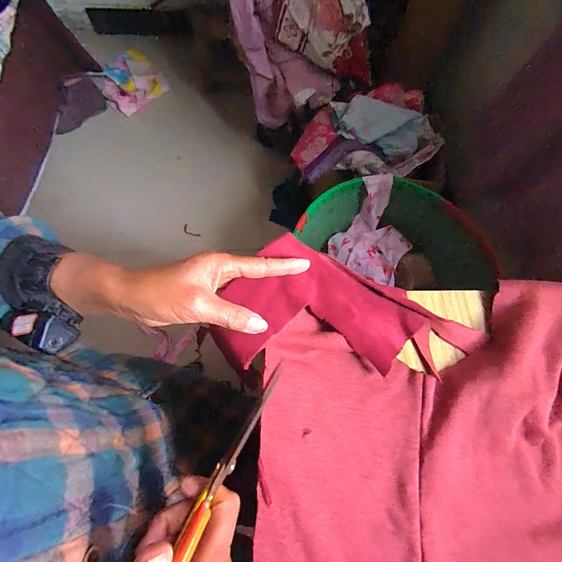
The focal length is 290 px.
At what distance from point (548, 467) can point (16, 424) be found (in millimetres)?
420

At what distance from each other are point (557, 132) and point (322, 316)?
0.928 meters

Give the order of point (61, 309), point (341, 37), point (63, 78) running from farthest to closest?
1. point (63, 78)
2. point (341, 37)
3. point (61, 309)

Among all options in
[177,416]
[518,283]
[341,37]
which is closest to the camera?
[518,283]

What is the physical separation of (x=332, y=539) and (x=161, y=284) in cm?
25.7

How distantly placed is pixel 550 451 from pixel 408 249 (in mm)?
623

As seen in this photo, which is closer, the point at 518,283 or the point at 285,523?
the point at 285,523

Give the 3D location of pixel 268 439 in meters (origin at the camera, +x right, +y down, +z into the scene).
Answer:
(-0.011, 0.142, 0.257)

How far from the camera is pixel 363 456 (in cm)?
26.0

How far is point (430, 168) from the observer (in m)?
0.935

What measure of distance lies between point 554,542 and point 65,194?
2.060 m

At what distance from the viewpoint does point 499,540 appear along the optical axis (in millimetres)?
247

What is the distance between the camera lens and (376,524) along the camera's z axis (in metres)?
0.244

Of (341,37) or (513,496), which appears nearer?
(513,496)

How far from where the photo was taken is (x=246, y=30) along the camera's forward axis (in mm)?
809

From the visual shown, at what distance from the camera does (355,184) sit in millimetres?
751

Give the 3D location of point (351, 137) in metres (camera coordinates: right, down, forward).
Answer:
(0.209, -0.423, 0.849)

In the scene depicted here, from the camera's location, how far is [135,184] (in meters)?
1.616

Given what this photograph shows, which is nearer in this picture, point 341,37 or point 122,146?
point 341,37

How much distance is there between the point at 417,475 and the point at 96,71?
180.3 centimetres

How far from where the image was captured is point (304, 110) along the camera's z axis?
3.330 feet

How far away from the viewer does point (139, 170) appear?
1.574 meters

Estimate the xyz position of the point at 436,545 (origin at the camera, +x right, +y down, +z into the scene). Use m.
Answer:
(0.130, 0.221, 0.240)
